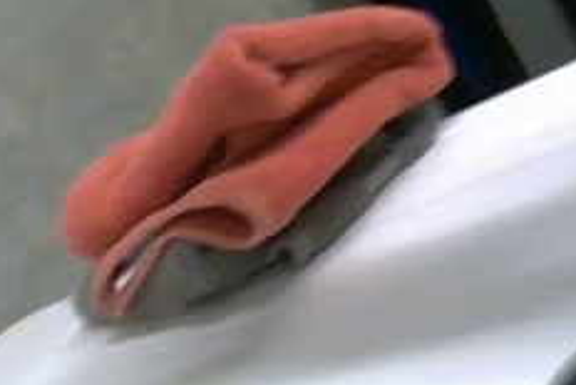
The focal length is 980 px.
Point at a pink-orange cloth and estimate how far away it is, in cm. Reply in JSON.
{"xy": [284, 98], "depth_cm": 51.0}
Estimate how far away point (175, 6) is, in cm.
133.7
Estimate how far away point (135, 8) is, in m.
1.263
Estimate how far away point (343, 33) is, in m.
0.552
